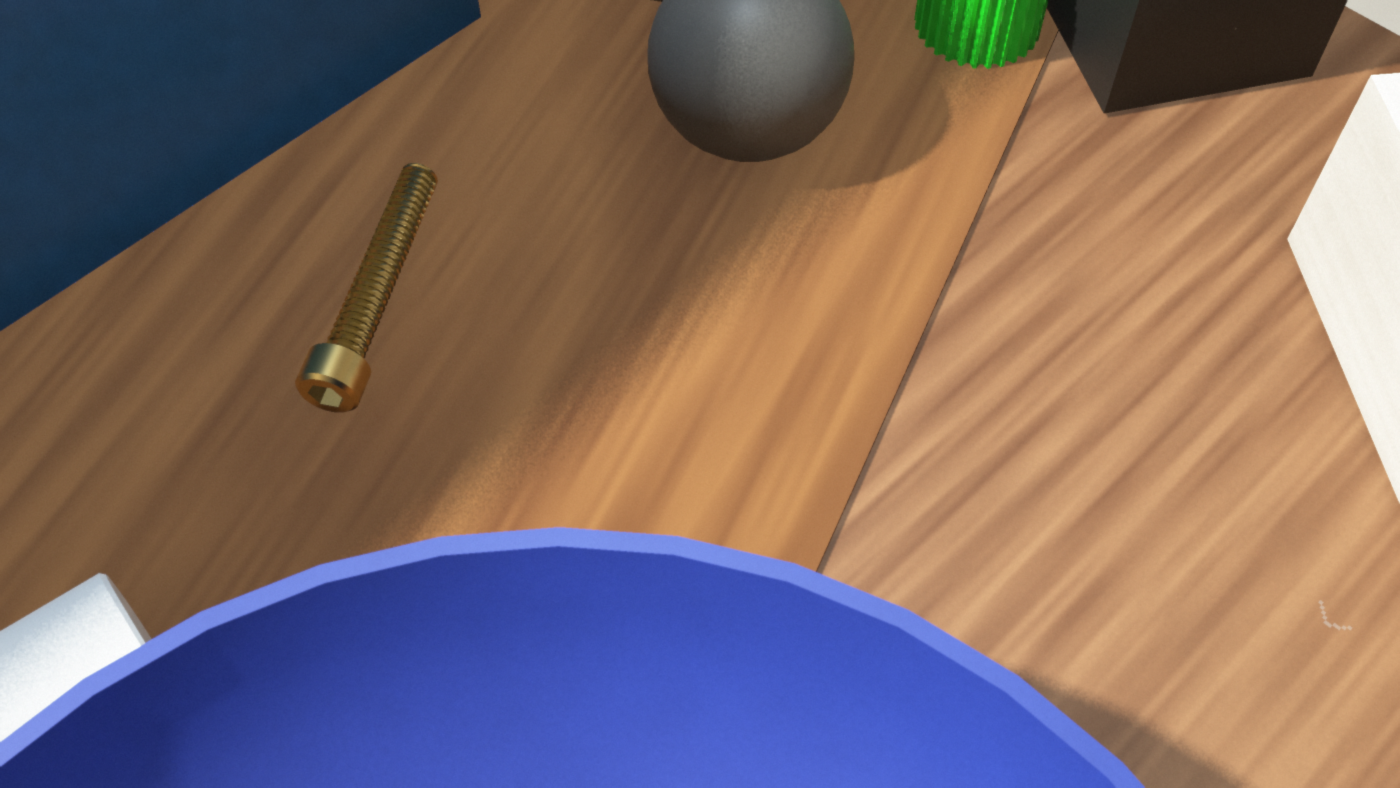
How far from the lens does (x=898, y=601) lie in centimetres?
25.9

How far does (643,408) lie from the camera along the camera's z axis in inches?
11.03

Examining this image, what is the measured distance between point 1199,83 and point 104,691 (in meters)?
0.253

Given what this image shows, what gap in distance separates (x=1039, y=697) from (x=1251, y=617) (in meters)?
0.083

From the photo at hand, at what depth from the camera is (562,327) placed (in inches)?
11.45

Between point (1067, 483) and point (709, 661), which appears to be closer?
point (709, 661)

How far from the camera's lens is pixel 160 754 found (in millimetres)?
203

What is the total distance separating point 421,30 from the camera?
1.080 feet

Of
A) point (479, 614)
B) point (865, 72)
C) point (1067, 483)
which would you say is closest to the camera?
point (479, 614)

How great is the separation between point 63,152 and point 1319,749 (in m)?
0.249

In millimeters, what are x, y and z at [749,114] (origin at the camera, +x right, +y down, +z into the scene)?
(10, -55, 288)

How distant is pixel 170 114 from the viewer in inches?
11.42

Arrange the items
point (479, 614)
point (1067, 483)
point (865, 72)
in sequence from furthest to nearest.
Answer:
point (865, 72) > point (1067, 483) > point (479, 614)

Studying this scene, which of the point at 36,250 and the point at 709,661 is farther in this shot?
the point at 36,250

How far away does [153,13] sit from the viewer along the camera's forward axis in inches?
10.74

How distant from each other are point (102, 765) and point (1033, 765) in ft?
0.412

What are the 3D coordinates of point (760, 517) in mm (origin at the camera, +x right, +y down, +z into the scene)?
(11, 23, 267)

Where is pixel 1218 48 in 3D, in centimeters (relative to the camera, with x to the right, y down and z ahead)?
(11.1, -7.4, 31.4)

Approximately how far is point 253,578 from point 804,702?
107 mm

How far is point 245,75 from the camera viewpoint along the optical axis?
299mm

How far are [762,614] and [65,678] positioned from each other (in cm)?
10.7

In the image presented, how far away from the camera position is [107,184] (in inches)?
11.37

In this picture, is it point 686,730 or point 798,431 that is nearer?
point 686,730
